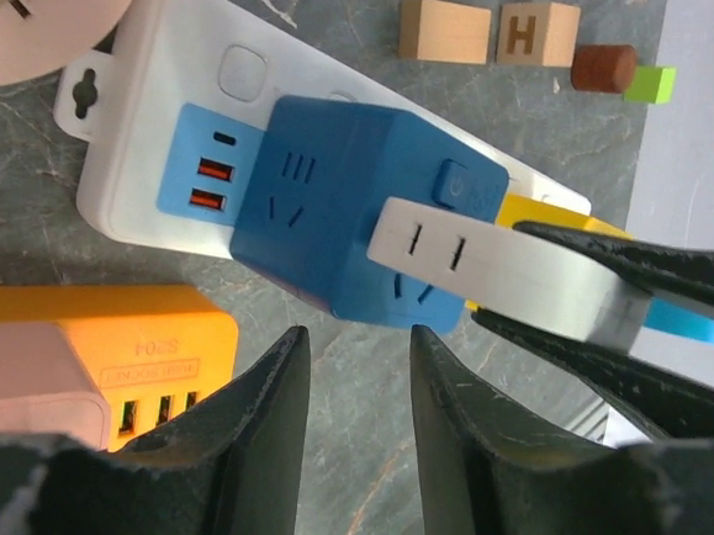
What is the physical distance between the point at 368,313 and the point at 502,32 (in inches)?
8.10

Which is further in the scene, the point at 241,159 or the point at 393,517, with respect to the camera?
the point at 393,517

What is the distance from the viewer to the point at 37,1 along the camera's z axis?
13.0cm

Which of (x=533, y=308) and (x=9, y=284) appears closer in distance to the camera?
(x=533, y=308)

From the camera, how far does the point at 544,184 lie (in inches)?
12.01

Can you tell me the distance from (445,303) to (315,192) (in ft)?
0.180

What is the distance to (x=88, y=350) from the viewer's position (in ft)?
0.528

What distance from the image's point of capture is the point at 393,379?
1.047 ft

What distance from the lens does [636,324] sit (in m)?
0.119

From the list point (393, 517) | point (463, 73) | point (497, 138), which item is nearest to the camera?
point (463, 73)

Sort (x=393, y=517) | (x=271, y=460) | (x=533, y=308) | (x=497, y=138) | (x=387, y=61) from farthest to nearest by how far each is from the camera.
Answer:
(x=393, y=517)
(x=497, y=138)
(x=387, y=61)
(x=533, y=308)
(x=271, y=460)

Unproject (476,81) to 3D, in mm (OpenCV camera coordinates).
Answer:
(65, -100, 287)

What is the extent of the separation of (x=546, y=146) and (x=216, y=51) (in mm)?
256

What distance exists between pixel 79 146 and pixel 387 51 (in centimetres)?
13.7

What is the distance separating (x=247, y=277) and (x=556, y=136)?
24.1 cm

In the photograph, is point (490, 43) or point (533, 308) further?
point (490, 43)

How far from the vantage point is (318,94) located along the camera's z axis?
18.7cm

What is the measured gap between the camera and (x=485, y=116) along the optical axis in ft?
0.985

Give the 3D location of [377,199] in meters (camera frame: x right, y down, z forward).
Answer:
(0.006, -0.018, 0.142)

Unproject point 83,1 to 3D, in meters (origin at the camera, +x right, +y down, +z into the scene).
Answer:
(-0.069, -0.067, 0.136)

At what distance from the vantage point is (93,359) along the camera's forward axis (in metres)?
0.163

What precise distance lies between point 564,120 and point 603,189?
101 mm

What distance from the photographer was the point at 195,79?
0.521 feet
